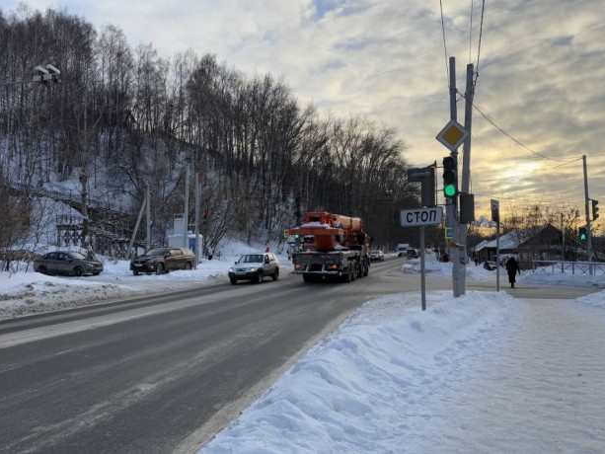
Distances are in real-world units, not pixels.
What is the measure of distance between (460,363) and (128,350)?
5.45 metres

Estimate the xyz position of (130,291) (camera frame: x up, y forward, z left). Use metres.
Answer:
(-2.66, 19.89, 7.06)

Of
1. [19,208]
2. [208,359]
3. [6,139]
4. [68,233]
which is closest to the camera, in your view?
[208,359]

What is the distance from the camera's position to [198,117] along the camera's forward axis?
66.2 m

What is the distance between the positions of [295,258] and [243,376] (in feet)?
59.4

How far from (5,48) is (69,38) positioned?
23.7 feet

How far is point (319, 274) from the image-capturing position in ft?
82.3

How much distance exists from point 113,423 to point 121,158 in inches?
2551

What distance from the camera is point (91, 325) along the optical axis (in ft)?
36.9

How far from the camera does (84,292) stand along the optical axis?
57.6 ft

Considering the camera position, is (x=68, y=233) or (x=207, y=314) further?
(x=68, y=233)

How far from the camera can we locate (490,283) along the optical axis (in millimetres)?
26872

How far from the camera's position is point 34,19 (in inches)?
2380

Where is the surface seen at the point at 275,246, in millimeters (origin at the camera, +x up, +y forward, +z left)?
(-2491, 63061, 3460)

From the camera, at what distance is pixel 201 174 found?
162ft

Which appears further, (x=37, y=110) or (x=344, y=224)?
(x=37, y=110)

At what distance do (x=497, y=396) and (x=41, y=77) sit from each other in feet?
53.1

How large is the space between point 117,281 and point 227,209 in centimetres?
2482

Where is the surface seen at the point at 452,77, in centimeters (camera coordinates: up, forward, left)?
(477, 1566, -478)

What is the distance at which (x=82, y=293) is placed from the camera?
17.4 meters

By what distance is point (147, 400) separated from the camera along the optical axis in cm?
570

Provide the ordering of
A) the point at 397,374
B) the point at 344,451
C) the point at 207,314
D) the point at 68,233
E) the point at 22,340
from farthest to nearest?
the point at 68,233
the point at 207,314
the point at 22,340
the point at 397,374
the point at 344,451
